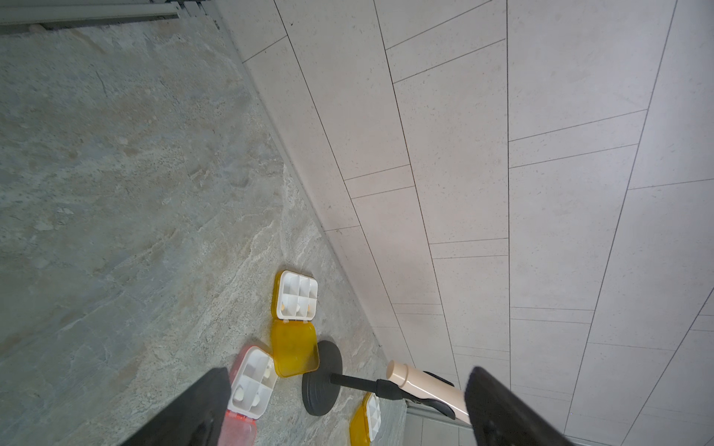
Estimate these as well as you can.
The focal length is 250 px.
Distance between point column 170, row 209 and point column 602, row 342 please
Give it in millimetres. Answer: 721mm
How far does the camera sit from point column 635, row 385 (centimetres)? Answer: 49.9cm
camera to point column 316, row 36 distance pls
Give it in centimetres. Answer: 32.9cm
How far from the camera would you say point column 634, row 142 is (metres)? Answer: 0.288m
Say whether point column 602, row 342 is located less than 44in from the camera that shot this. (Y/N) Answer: Y
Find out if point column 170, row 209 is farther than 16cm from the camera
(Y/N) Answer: Y
